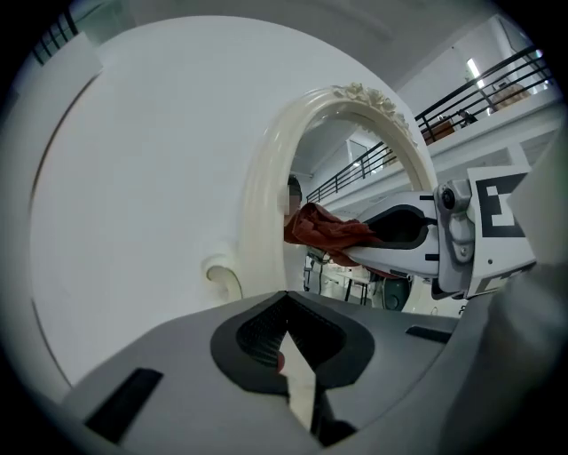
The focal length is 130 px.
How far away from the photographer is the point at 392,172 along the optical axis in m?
2.170

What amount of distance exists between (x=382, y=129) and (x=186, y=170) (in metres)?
0.453

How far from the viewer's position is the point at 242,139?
0.478ft

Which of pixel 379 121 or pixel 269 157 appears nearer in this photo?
pixel 269 157

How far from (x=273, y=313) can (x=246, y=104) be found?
9.97 inches

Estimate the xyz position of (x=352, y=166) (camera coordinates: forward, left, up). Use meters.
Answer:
(3.979, -2.264, 1.973)

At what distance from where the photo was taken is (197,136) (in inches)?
5.28

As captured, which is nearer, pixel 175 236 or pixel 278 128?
pixel 175 236

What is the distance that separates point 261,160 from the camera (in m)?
0.143

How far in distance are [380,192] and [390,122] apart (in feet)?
10.014

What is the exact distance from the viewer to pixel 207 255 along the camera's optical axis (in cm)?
12.6

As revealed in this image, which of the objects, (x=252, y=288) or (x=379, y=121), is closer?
(x=252, y=288)

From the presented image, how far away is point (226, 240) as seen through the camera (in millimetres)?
131

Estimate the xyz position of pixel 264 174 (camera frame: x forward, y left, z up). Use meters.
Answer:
(0.141, 0.023, 0.056)

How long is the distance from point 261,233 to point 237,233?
2.5 centimetres

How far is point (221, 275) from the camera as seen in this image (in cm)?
12.5

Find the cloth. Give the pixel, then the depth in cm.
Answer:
[324,233], 13.4 cm

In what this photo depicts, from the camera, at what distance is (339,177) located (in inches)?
183.97
